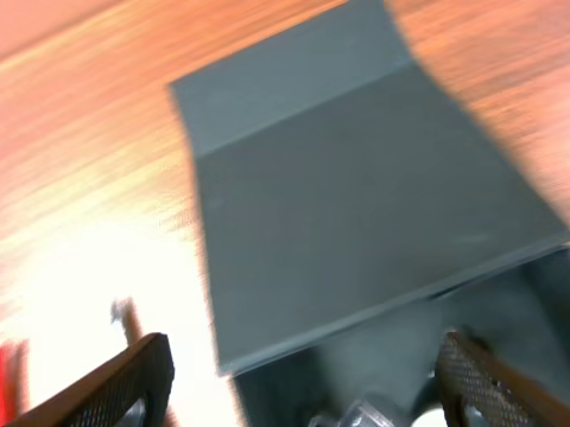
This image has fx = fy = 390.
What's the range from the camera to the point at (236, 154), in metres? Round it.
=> 0.31 m
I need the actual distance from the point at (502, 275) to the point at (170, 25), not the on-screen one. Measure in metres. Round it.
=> 0.35 m
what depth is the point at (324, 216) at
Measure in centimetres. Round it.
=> 24 cm
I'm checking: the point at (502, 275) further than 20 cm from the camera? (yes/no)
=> yes
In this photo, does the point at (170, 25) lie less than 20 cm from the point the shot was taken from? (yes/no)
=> no
